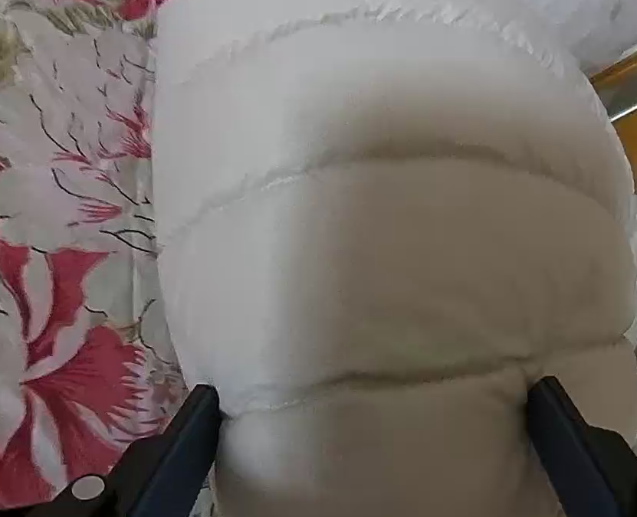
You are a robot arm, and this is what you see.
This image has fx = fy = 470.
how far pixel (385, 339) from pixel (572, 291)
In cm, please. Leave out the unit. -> 5.5
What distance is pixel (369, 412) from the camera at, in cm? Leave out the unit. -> 8.9
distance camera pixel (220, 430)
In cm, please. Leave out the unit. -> 10.6
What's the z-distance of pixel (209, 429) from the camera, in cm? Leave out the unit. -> 10.2
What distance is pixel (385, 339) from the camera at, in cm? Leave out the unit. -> 9.2
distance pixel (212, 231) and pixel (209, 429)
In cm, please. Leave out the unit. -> 4.6
